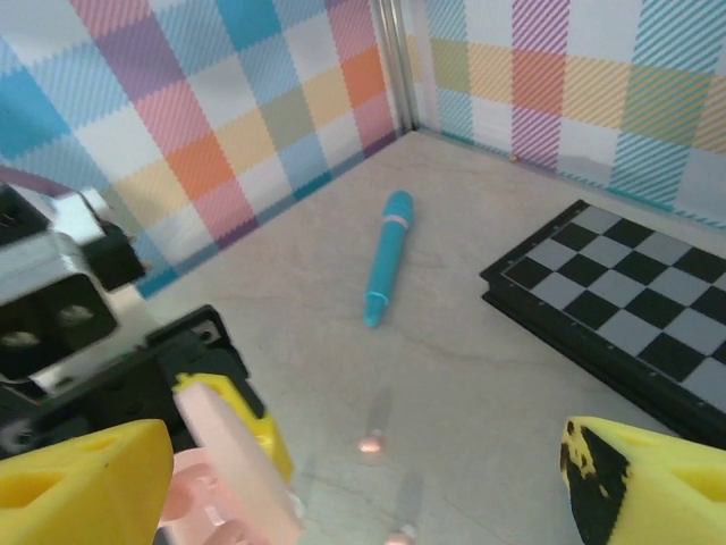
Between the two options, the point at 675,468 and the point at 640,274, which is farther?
the point at 640,274

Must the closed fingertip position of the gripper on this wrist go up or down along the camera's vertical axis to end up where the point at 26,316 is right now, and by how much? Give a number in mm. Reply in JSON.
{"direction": "up", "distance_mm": 22}

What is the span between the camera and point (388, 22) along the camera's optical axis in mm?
797

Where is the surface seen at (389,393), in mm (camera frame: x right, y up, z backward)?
(35, -130, -485)

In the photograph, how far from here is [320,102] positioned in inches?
31.94

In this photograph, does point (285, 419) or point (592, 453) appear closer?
point (592, 453)

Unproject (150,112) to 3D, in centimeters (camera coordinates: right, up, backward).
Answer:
(-30.5, 23.7, -65.2)

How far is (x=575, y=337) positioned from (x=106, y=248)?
1.368ft

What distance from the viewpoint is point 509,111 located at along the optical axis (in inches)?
28.45

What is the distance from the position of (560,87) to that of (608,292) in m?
0.33

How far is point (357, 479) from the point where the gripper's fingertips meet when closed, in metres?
0.37

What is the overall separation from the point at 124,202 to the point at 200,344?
59.2cm

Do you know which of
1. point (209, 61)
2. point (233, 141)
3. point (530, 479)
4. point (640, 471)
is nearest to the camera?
point (640, 471)

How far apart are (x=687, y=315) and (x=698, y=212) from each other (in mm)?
227

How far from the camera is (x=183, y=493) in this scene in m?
0.14

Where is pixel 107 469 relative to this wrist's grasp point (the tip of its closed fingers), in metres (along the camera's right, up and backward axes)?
(-0.042, 0.003, 0.021)

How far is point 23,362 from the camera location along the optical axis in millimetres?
152

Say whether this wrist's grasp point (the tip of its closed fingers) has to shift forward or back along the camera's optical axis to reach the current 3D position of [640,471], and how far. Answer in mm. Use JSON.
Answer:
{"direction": "back", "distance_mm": 26}

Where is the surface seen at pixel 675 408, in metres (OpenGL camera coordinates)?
(0.269, -0.114, -0.374)

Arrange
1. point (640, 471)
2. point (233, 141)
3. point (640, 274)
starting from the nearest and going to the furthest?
point (640, 471), point (640, 274), point (233, 141)

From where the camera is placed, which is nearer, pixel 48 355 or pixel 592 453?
pixel 592 453

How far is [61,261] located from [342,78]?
0.76 m

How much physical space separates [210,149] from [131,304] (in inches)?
23.38

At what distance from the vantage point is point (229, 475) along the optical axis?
0.389 ft

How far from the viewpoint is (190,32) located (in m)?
0.64

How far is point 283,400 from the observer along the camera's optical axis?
512 millimetres

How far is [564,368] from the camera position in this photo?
455mm
